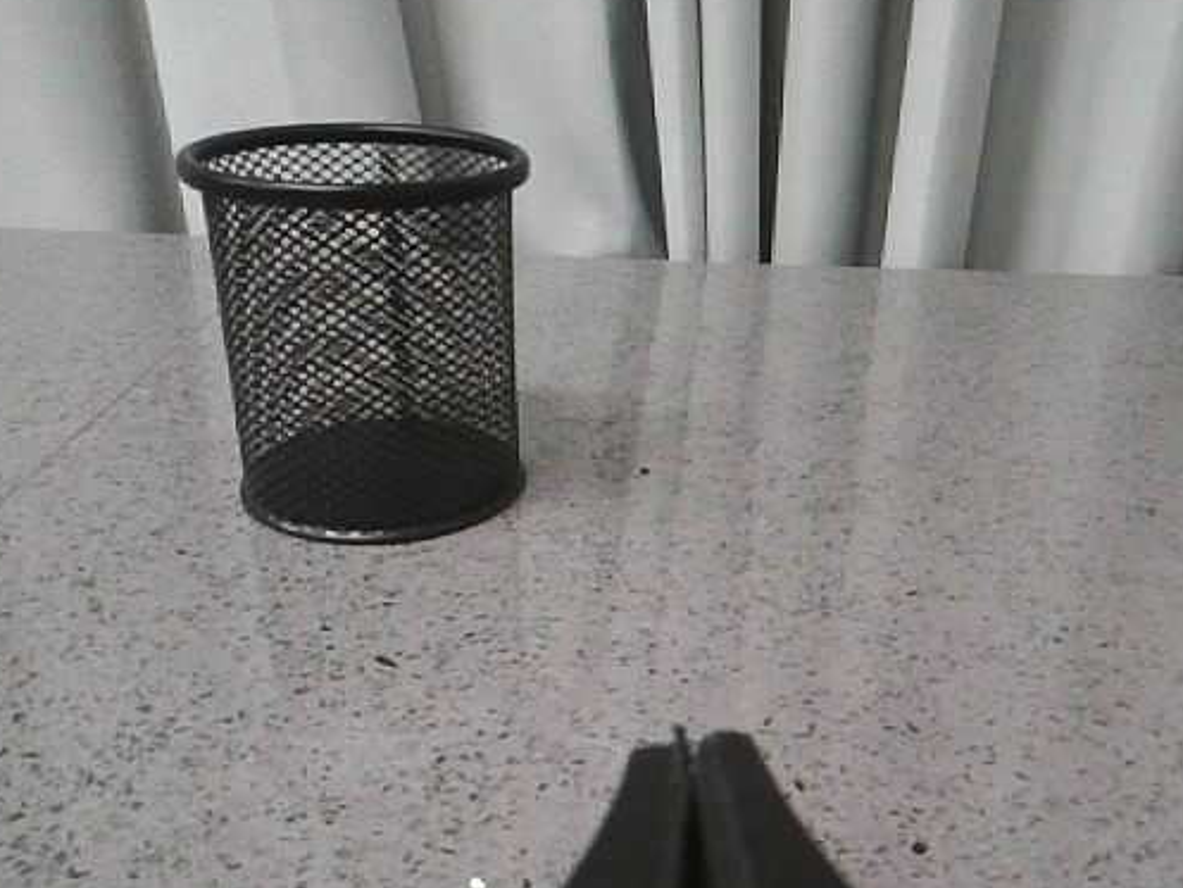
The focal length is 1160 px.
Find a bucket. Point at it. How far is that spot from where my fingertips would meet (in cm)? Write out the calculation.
Where the fingertips would meet: at (704, 827), depth ≈ 11.7 cm
Bucket: at (374, 327), depth ≈ 29.1 cm
Ahead = object depth - fingertip depth = 29.1 - 11.7 = 17.4 cm
Right of the fingertips ≈ -8.1 cm
Down from the fingertips ≈ -7.8 cm
Distance = sqrt(ahead^2 + right^2 + down^2) = sqrt(17.4^2 + (-8.1)^2 + (-7.8)^2) = 20.7 cm
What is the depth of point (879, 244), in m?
0.62
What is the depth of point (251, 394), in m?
0.31
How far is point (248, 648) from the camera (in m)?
0.27
